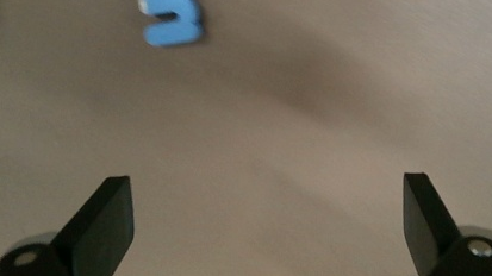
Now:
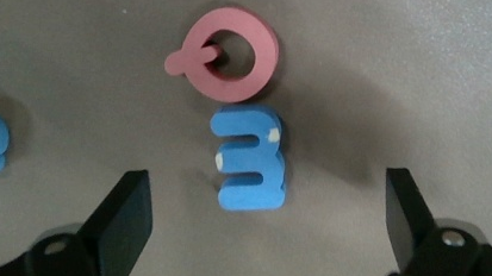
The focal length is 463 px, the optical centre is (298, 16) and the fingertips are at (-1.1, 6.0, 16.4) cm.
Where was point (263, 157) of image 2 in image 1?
out of view
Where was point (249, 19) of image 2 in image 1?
out of view
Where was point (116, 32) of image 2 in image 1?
out of view
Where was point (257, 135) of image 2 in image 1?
out of view
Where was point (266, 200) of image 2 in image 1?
[183, 35]
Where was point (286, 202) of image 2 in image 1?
[201, 37]
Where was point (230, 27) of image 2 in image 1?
out of view
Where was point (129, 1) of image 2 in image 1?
out of view
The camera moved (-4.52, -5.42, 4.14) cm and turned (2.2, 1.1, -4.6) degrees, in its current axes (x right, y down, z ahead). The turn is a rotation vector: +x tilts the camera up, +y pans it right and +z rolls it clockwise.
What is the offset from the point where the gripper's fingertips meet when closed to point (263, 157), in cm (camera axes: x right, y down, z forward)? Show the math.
Match in image 1: out of view, so can't triangulate
Depth ≈ 16.1 cm
Right of the camera = (x - centre x) × depth / focal length = (263 - 298) × 16.1 / 463 = -1.2 cm
Down from the camera = (y - centre y) × depth / focal length = (157 - 16) × 16.1 / 463 = 4.9 cm
Offset = (right, down, depth) - fingertips = (-1.2, 4.9, 16.1) - (-1.1, 6.0, 16.4) = (-0.1, -1.1, -0.3) cm
Is that point where the fingertips would close? maybe
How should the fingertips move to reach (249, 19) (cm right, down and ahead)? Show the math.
Match in image 1: out of view, so can't triangulate
Depth ≈ 15.6 cm
Right of the camera = (x - centre x) × depth / focal length = (249 - 298) × 15.6 / 463 = -1.7 cm
Down from the camera = (y - centre y) × depth / focal length = (19 - 16) × 15.6 / 463 = 0.1 cm
Offset = (right, down, depth) - fingertips = (-1.7, 0.1, 15.6) - (-1.1, 6.0, 16.4) = (-0.6, -5.9, -0.8) cm
Is that point where the fingertips would close? no
